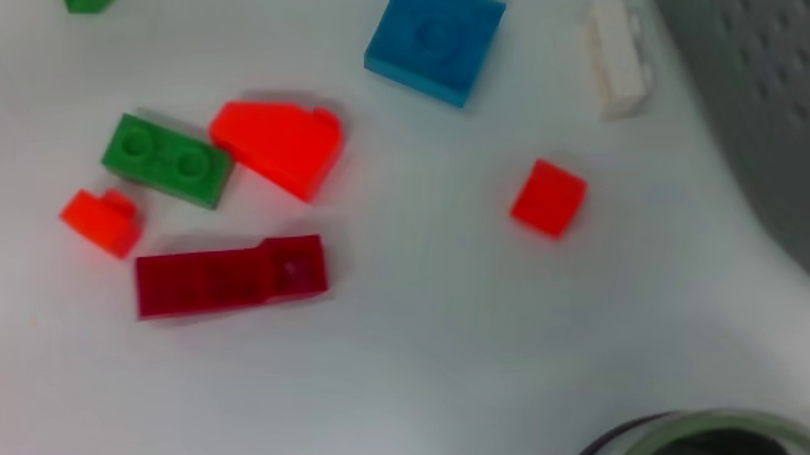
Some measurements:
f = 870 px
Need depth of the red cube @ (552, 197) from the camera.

Approximately 9.5 inches.

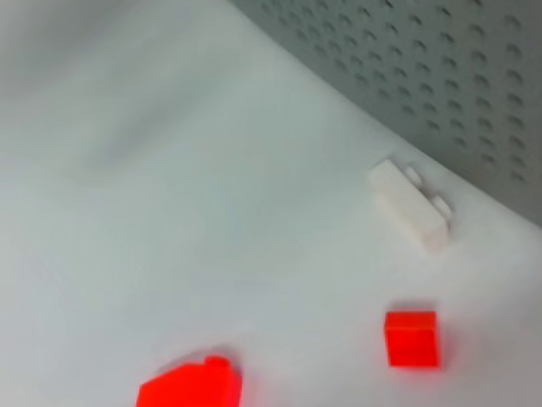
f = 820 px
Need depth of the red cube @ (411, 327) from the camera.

Approximately 10.2 inches.

